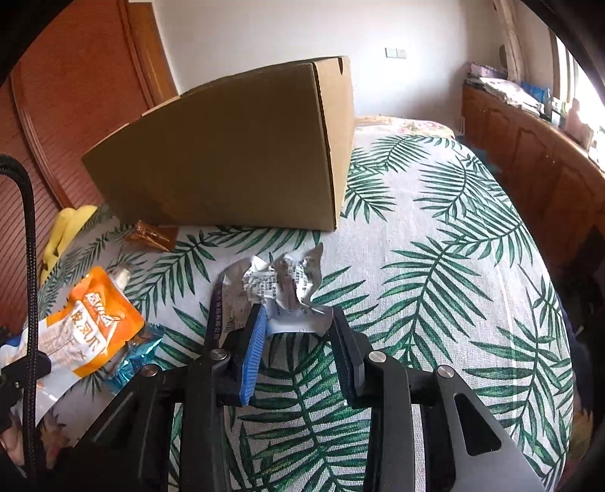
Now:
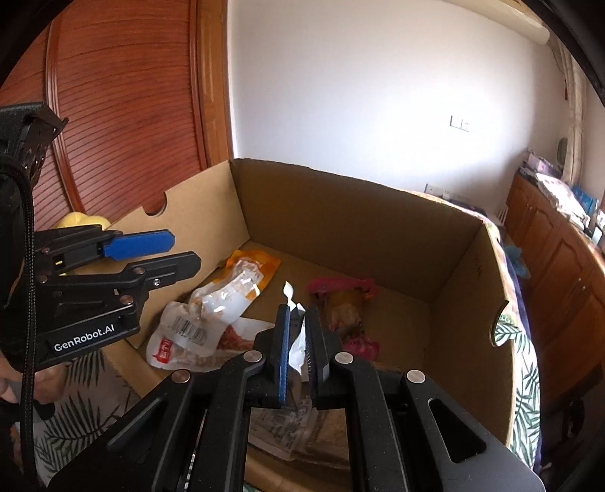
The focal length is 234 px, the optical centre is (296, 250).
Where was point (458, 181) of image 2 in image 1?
[406, 104]
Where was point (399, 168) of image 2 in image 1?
hidden
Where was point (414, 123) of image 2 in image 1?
[351, 62]
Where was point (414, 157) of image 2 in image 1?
[359, 92]
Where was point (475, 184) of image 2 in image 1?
[425, 104]
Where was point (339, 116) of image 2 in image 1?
hidden
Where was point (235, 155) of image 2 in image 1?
hidden
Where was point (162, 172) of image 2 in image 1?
hidden
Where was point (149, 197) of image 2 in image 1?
hidden
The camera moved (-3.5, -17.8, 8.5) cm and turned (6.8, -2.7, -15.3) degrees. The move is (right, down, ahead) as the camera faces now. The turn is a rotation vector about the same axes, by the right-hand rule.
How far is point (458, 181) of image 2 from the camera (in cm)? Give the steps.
Match in image 1: (406, 104)
Lens distortion: too large to triangulate
Depth by eye ≈ 145.6 cm
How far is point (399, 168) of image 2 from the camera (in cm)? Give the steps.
Match in image 1: hidden, so can't triangulate
Depth by eye ≈ 163.0 cm
